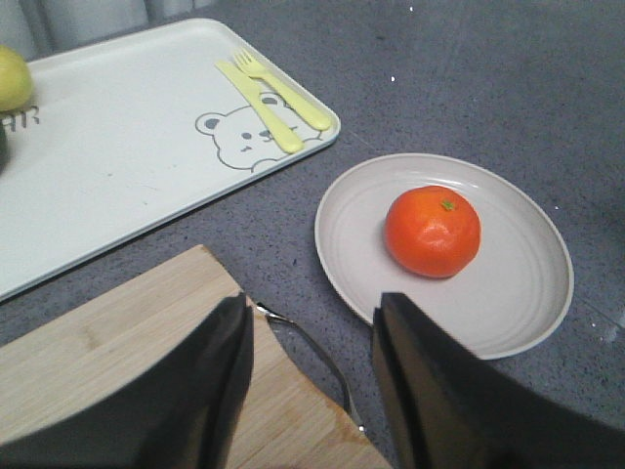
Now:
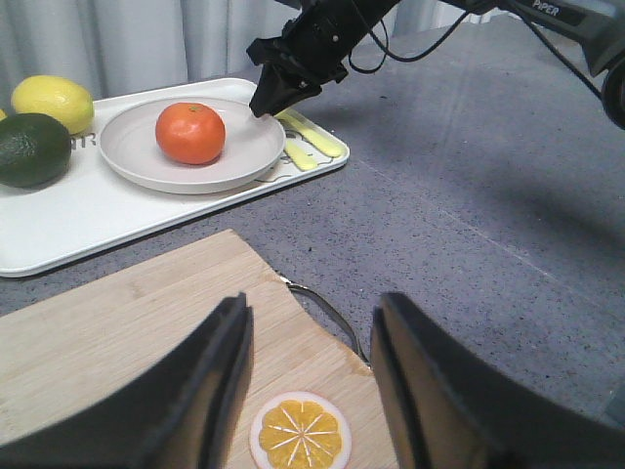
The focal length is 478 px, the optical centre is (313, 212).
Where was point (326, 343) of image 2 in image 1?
[313, 401]
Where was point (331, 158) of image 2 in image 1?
[319, 132]
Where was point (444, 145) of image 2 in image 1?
[450, 105]
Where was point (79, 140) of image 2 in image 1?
[19, 116]
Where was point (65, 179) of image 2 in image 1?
[6, 173]
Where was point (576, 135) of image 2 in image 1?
[599, 86]
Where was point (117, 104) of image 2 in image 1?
[65, 61]
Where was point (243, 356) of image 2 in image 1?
on the gripper
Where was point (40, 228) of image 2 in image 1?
out of view
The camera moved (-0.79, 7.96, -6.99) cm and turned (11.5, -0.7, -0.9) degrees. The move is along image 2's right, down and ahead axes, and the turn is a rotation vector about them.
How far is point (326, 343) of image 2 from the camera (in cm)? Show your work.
Same point in image 1: (313, 401)
Lens distortion: small
Corrected for the turn = (313, 401) rotated by (-11.5, 0.7, 0.9) degrees = (315, 523)
Shift in y = 523 - 343 = 180 px
Pixels from centre = 523 - 212 = 311 px
Depth = (focal length · move down - pixels from centre · move ahead) / shift = (478 · 7.96 - 311 · (-6.99)) / 180 = (3804.88 - (-2173.89)) / 180 = 5978.77 / 180 = 33.2 cm
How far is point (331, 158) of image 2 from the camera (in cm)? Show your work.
Same point in image 1: (319, 132)
Lens distortion: small
Corrected for the turn = (319, 132) rotated by (-11.5, 0.7, 0.9) degrees = (325, 229)
Shift in y = 229 - 158 = 71 px
Pixels from centre = 229 - 212 = 17 px
Depth = (focal length · move down - pixels from centre · move ahead) / shift = (478 · 7.96 - 17 · (-6.99)) / 71 = (3804.88 - (-118.83)) / 71 = 3923.71 / 71 = 55.3 cm
